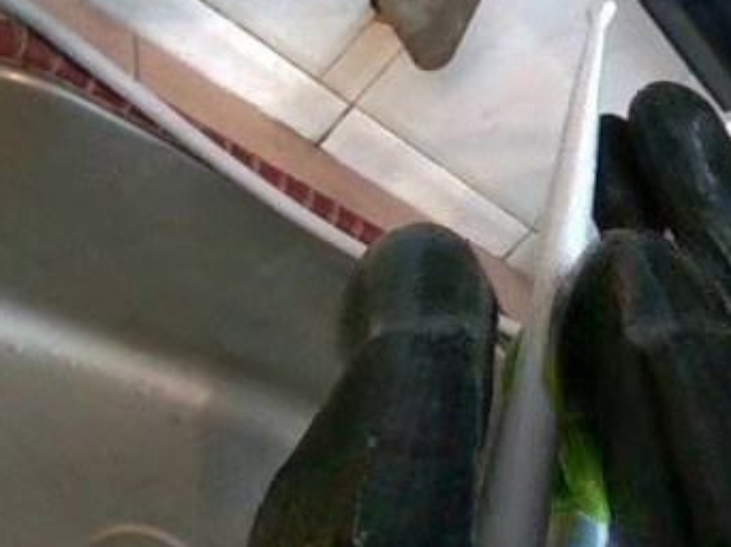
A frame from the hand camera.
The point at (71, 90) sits 0.41 metres from the camera.
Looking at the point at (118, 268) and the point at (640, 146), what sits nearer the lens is the point at (640, 146).
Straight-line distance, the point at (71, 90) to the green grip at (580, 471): 0.37 metres.
